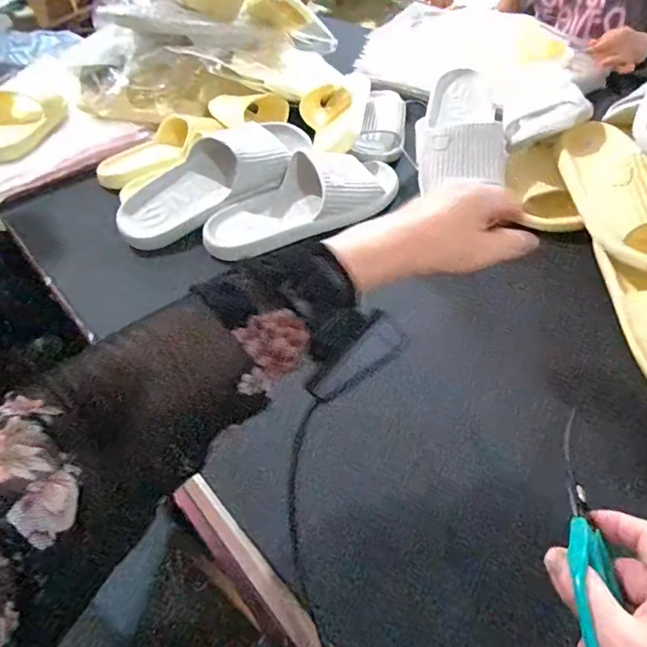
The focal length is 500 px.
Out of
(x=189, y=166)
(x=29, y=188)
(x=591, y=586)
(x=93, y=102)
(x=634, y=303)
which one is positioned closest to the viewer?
(x=591, y=586)

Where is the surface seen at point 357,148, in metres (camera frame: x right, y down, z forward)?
(0.054, -0.273, 0.742)

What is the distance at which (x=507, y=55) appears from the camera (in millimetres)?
900

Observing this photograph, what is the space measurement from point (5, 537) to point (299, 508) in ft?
0.519

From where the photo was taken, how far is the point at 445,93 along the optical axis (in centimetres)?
67.6

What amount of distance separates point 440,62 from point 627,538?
913mm

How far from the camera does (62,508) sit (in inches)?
9.07

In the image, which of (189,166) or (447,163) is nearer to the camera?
(447,163)

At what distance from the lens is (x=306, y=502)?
32.4cm

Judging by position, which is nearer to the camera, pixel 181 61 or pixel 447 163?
pixel 447 163

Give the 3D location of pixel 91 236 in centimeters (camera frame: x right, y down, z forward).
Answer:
(-37.3, -14.5, 81.3)

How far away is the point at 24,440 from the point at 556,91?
2.251ft

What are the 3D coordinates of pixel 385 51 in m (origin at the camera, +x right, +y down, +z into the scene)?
(0.127, -0.553, 0.954)

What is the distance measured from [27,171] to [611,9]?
124.7cm

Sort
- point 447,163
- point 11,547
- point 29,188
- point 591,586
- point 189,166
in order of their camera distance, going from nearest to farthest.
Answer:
1. point 11,547
2. point 591,586
3. point 447,163
4. point 189,166
5. point 29,188

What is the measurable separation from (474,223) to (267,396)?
185 millimetres

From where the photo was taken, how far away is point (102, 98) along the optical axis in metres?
0.858

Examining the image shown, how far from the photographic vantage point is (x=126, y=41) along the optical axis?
3.057 feet

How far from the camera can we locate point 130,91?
0.838 m

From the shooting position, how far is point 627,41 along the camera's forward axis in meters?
0.833

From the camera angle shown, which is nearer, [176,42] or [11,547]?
[11,547]

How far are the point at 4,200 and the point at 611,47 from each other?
1070mm

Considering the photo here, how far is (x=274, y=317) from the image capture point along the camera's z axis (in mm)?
290
